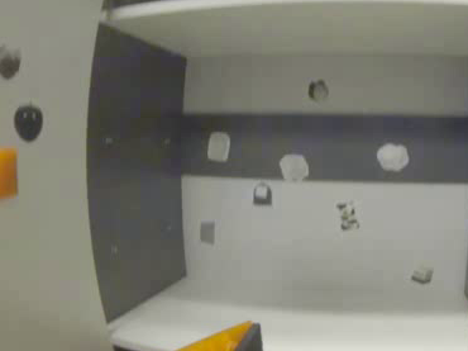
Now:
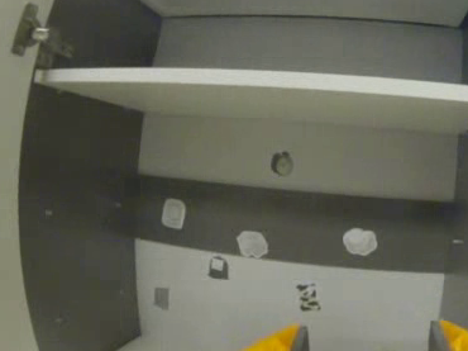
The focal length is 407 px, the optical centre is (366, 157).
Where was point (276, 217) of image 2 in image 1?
[315, 140]
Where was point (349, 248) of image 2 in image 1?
[383, 165]
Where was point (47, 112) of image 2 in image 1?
[109, 51]
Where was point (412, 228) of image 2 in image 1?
[440, 141]
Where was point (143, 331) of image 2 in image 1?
[189, 270]
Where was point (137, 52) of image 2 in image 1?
hidden
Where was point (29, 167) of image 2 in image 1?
[94, 95]
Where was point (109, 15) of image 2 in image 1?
out of view
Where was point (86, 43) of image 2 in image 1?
out of view
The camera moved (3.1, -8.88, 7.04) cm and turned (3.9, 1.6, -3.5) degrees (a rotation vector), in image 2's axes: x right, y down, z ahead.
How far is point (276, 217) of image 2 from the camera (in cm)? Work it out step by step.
In image 1: (315, 140)
Lens distortion: too large to triangulate
Estimated depth ≈ 57.7 cm
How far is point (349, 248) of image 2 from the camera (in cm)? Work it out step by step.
In image 1: (383, 165)
Lens distortion: too large to triangulate
Estimated depth ≈ 57.4 cm
